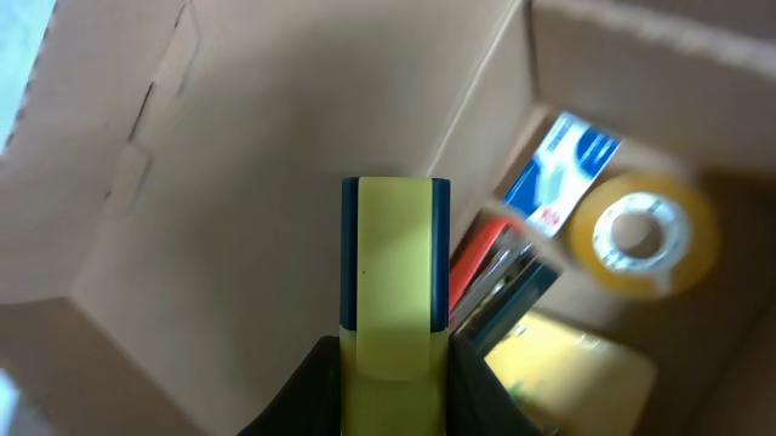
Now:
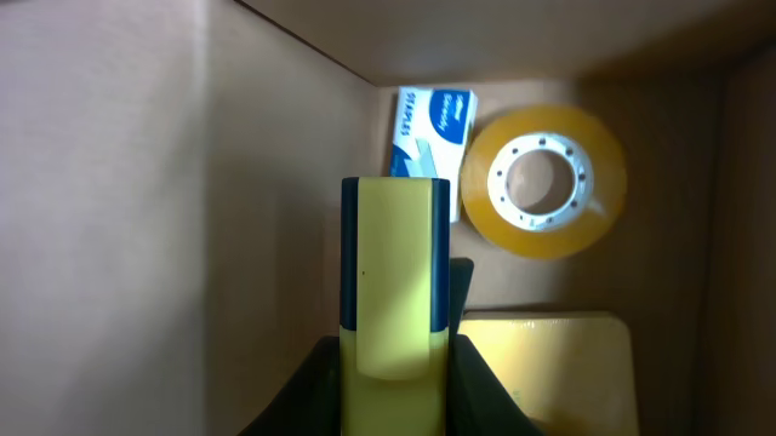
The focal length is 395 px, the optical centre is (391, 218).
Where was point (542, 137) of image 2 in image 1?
[658, 200]
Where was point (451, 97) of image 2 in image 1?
[602, 139]
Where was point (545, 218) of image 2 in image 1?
[630, 261]
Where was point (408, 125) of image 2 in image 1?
[554, 145]
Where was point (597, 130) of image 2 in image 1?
[704, 214]
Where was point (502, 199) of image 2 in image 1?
[604, 234]
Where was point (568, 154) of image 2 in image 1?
[674, 221]
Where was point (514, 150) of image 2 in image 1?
[631, 202]
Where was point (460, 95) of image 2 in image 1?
[610, 141]
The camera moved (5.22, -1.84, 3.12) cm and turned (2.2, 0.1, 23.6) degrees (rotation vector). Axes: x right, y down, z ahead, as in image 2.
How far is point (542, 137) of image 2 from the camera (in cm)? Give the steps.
Match in image 1: (658, 200)
Lens distortion: small
With the camera's turn undone = (658, 200) rotated by (-2.2, -0.1, -23.6) degrees = (629, 110)
Shift in x = 629 - 542 = 87 px
Pixels from centre = 629 - 391 = 238 px
Depth = (focal length · move right - pixels from centre · move ahead) / shift = (395 · 5.22 - 238 · 3.12) / 87 = (2061.9 - 742.56) / 87 = 1319.34 / 87 = 15.2 cm
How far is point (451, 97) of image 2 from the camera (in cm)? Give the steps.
Match in image 1: (602, 139)
Lens distortion: small
With the camera's turn undone = (602, 139) rotated by (-2.2, -0.1, -23.6) degrees = (553, 78)
Shift in x = 553 - 451 = 102 px
Pixels from centre = 553 - 391 = 162 px
Depth = (focal length · move right - pixels from centre · move ahead) / shift = (395 · 5.22 - 162 · 3.12) / 102 = (2061.9 - 505.44) / 102 = 1556.46 / 102 = 15.3 cm
